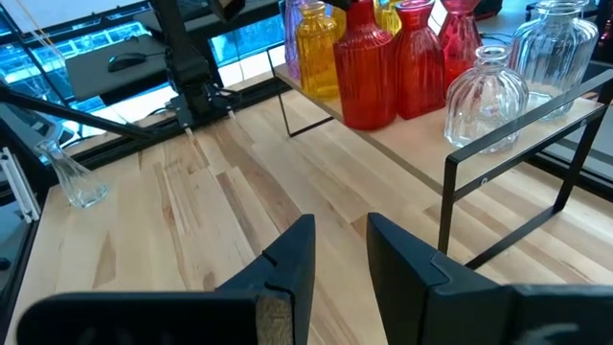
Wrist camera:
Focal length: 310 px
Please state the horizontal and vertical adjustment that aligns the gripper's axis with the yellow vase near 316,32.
Left 0.006 m, then up 0.084 m

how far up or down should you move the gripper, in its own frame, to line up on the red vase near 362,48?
Up 0.064 m

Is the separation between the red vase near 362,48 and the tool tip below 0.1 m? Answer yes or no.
No

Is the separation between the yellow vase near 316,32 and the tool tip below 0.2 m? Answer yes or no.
No

